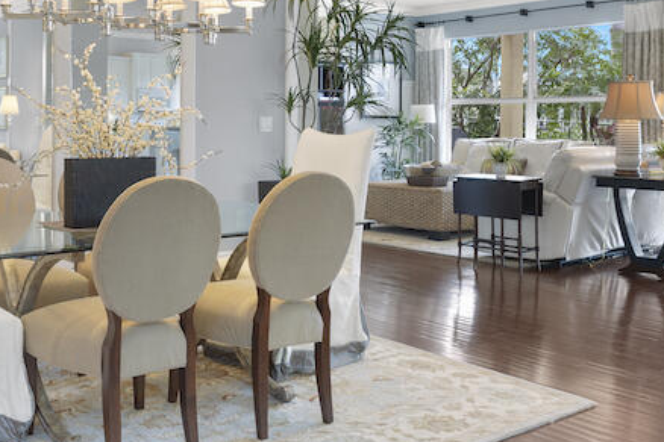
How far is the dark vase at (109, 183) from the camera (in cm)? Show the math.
Opposite edges: (62, 172), (156, 172)
Actual span ≈ 35.6 cm
Apparent span = 156 − 62 = 94 px
Focal length ≈ 850 px
Depth = focal length × actual span / apparent span = 850 × 35.6 / 94 = 321.9 cm
